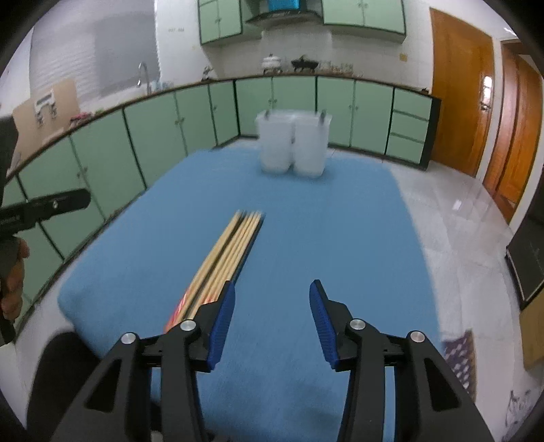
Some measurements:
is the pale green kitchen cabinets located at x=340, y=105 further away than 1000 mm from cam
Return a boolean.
true
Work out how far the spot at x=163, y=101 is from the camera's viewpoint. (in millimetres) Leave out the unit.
1256
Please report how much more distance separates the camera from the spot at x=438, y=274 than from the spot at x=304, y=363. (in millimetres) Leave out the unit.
609
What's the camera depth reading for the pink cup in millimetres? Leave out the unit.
not in view
